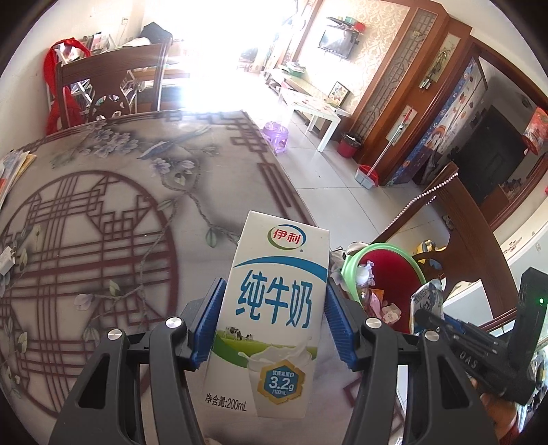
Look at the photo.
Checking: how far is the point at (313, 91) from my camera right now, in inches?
97.1 in
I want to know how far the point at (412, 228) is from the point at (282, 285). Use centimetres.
232.2 cm
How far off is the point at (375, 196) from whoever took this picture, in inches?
77.6 in
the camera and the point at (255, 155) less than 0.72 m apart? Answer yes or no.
yes
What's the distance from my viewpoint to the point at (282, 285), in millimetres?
100 mm
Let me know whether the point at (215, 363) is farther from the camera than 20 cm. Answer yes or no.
no
